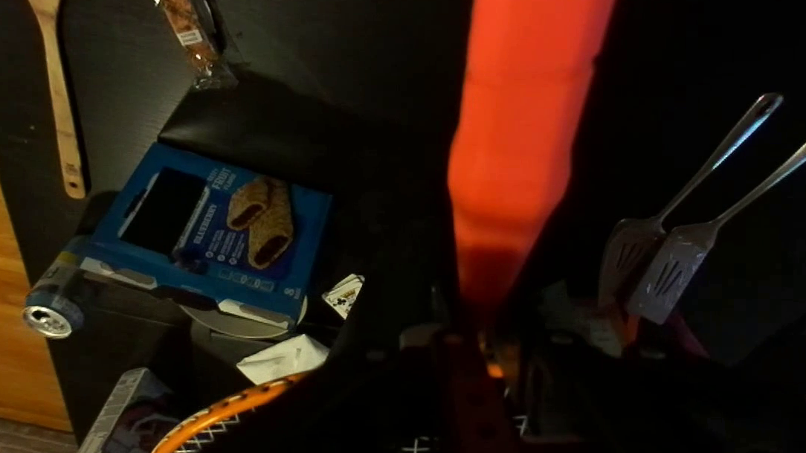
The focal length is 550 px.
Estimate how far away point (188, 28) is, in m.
0.485
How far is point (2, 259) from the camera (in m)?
2.092
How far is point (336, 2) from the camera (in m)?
0.474
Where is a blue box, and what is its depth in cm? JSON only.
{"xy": [221, 231], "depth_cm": 55.8}
